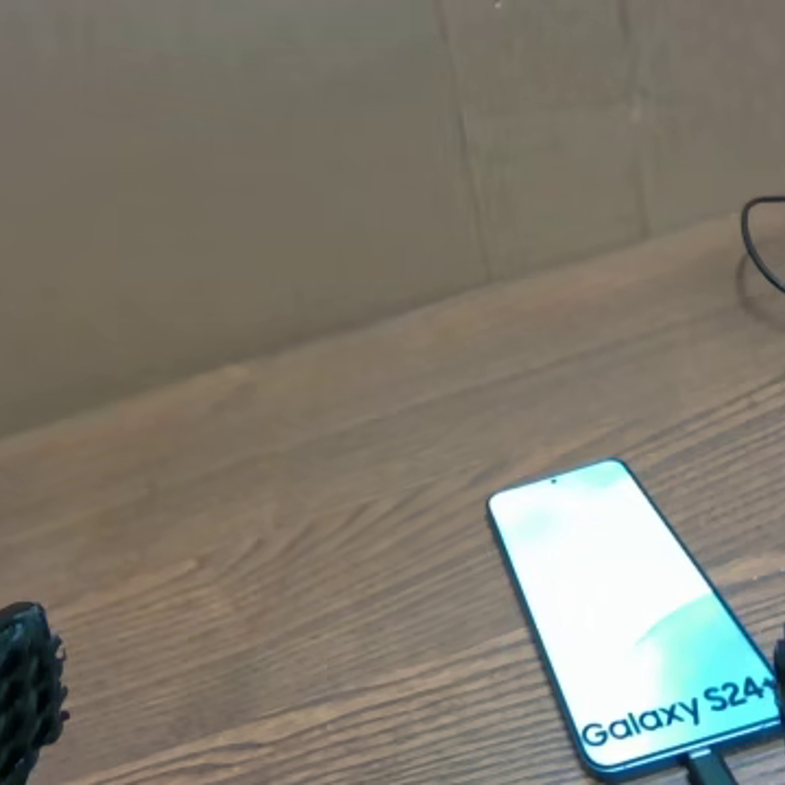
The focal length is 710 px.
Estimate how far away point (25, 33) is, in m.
0.49
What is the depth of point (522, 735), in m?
0.26
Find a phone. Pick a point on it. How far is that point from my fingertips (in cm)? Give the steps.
Where the fingertips would meet: pixel (391, 644), depth ~ 9.5 cm
Phone: pixel (655, 663), depth ~ 26.3 cm
Ahead = object depth - fingertip depth = 26.3 - 9.5 = 16.8 cm
Right of the fingertips ~ 9.6 cm
Down from the fingertips ~ 6.7 cm
Total distance = sqrt(ahead**2 + right**2 + down**2) = sqrt(16.8**2 + 9.6**2 + 6.7**2) = 20.5 cm
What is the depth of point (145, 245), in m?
0.58
